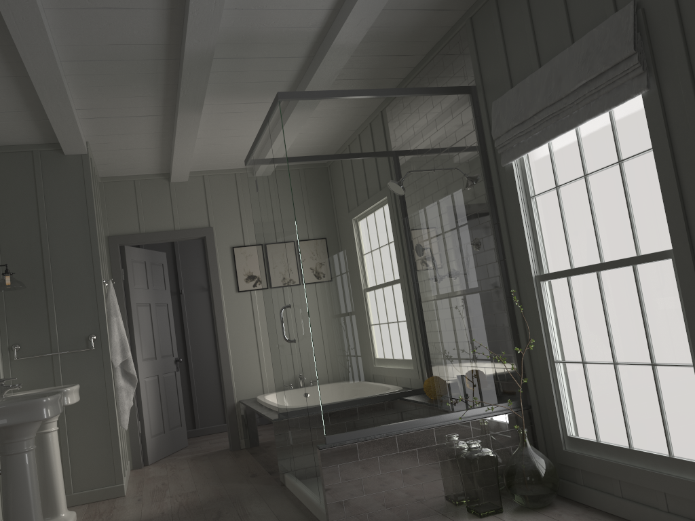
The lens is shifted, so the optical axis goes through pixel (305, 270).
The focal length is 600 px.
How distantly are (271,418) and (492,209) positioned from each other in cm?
211

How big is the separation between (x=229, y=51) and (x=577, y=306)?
244 centimetres

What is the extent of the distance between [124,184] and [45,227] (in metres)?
1.34

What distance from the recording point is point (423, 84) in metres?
4.17

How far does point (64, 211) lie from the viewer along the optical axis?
15.5ft

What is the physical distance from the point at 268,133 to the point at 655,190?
2.08 m

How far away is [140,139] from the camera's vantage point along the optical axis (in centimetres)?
493

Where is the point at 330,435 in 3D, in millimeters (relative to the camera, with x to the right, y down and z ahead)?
(130, 860, 3106)

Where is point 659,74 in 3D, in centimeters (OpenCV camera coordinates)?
(138, -76, 234)

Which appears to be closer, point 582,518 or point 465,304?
point 582,518

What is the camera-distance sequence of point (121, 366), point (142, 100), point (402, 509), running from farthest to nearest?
point (121, 366) > point (142, 100) > point (402, 509)

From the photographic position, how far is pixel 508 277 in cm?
345

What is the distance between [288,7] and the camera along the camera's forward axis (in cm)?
322

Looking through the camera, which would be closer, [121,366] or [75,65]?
[75,65]

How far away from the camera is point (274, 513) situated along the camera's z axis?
3590 mm

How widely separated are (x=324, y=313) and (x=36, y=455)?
7.24ft

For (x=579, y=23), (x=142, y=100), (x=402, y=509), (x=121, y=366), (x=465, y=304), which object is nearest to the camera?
(x=579, y=23)

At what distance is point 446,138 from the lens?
3.51 metres

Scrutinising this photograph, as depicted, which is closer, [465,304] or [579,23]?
[579,23]

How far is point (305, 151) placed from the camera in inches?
129

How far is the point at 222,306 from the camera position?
19.5ft

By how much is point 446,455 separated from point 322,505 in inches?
29.1

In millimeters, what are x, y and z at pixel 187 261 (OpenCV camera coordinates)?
(-1417, -101, 7213)
